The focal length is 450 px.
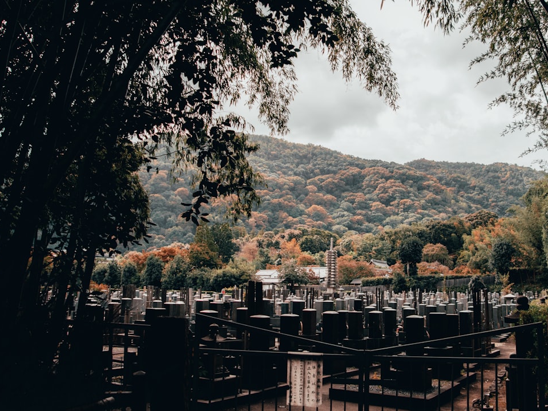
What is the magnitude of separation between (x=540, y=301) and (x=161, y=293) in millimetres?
11943

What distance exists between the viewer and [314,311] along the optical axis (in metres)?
7.09

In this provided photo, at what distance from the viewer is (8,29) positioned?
2.62 metres

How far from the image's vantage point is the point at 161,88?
5.94 metres

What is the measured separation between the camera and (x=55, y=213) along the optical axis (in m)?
3.66

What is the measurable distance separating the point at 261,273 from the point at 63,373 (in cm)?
4075

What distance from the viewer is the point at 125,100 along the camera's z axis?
4.57 m

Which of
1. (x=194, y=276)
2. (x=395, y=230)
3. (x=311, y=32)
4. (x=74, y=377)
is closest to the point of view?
(x=74, y=377)

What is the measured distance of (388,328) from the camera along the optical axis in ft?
26.5

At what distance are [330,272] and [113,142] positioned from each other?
2320cm

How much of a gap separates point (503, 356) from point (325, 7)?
8979 mm

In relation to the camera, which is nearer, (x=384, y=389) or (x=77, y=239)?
(x=77, y=239)

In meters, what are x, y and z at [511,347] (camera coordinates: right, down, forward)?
(6.02, 3.59, 11.15)

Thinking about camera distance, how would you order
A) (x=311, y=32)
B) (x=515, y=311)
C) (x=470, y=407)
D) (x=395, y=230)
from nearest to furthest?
(x=311, y=32) → (x=470, y=407) → (x=515, y=311) → (x=395, y=230)

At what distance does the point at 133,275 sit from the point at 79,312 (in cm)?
3570

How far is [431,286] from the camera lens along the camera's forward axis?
116 ft

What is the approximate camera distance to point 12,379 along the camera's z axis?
91.8 inches

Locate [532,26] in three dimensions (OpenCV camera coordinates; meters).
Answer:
(4.77, -3.29, 8.10)

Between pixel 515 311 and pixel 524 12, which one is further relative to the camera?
pixel 524 12

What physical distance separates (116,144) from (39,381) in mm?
3020

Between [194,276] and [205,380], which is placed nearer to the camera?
[205,380]

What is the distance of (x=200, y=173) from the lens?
6.60 metres

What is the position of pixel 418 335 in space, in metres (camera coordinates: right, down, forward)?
(2.21, 1.99, 6.74)
